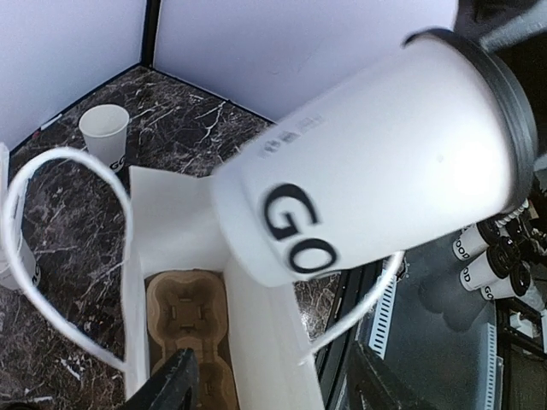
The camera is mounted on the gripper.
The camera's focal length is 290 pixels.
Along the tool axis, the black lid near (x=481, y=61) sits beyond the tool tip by 22 mm.
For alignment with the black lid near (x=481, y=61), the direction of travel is right.
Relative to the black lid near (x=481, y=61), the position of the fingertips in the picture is lower.
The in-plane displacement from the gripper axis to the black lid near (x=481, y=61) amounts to 69 mm to the right and 102 mm up.
